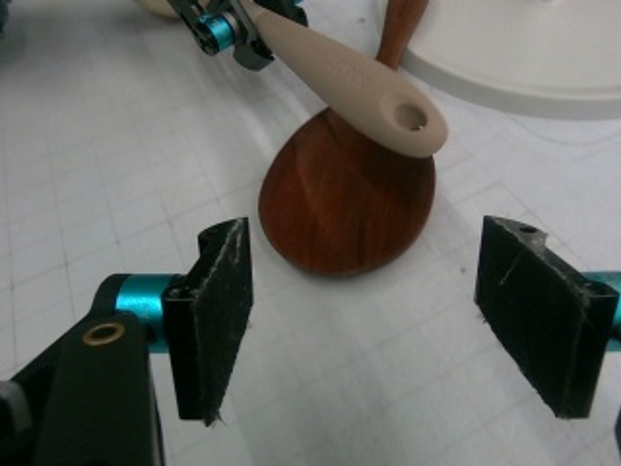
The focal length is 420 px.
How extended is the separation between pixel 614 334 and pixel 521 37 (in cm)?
22.0

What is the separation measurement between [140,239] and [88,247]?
24 mm

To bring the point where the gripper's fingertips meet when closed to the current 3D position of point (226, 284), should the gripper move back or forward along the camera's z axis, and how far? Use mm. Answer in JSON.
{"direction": "back", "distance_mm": 27}

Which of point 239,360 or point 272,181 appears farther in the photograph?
point 272,181

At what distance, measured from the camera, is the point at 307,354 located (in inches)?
6.07

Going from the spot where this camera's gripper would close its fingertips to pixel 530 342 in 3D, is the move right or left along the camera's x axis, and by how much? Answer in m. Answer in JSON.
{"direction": "right", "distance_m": 0.030}

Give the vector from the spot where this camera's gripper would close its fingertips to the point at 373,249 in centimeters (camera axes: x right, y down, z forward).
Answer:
(1.2, 0.0, 4.9)

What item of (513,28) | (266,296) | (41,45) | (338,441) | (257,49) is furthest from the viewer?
(41,45)

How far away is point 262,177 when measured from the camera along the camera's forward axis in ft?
0.676

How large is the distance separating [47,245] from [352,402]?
0.154 m

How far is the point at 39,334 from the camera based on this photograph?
6.71 inches

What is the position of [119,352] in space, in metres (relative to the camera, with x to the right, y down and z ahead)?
(-0.027, 0.017, 0.061)

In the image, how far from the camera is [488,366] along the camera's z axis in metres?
0.144

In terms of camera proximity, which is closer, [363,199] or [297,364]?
[297,364]

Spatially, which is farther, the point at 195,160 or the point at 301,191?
the point at 195,160

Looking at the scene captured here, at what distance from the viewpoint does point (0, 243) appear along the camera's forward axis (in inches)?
7.88

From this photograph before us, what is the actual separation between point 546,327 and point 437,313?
0.084m

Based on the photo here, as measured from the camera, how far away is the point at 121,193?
21.1cm

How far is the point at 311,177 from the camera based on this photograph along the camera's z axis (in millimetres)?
188

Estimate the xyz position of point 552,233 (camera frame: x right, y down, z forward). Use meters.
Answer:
(0.100, 0.000, 0.171)

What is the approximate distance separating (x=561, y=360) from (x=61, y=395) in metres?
0.076

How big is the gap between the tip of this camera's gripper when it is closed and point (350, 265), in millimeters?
46

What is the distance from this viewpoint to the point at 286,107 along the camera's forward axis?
0.770 ft

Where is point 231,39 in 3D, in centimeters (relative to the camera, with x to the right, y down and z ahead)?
(-3.8, -9.4, 20.6)

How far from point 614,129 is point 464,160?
0.251 feet

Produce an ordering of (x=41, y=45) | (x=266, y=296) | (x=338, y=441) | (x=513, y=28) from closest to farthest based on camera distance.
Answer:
(x=338, y=441), (x=266, y=296), (x=513, y=28), (x=41, y=45)

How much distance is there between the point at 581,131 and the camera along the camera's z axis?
0.661 feet
